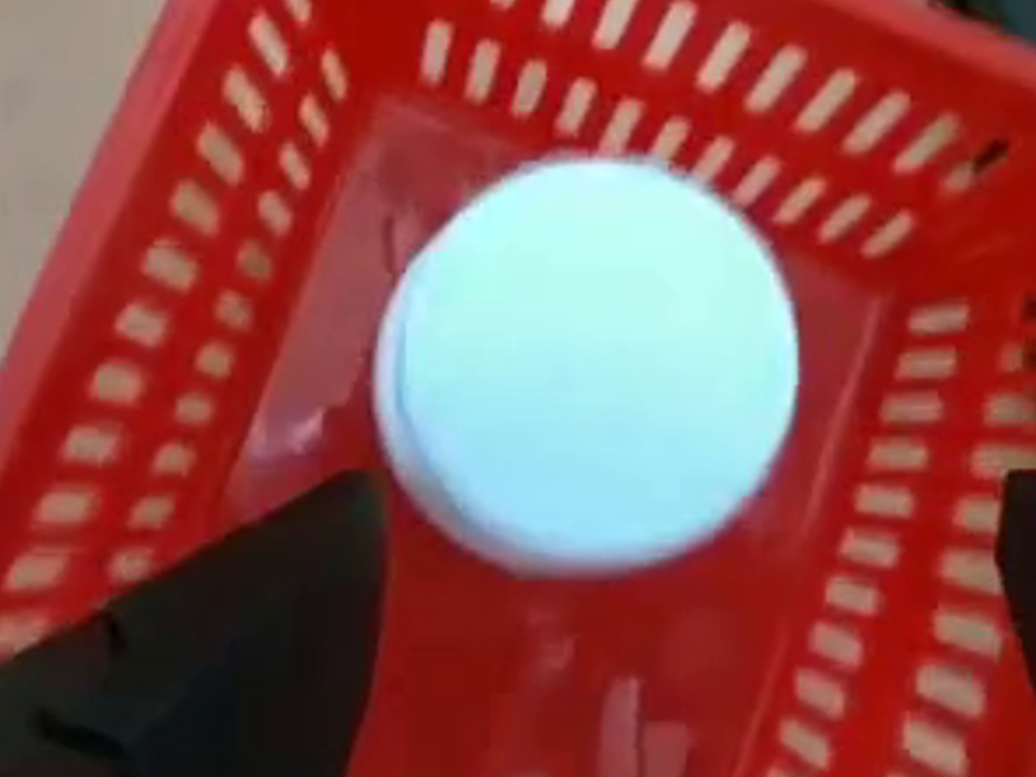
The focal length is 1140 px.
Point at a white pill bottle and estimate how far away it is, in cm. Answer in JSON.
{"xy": [589, 369], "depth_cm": 9.5}
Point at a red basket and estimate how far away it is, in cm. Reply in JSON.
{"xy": [992, 176], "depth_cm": 14.0}
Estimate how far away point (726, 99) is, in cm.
14.2
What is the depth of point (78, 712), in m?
0.06
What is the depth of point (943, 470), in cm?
14.8
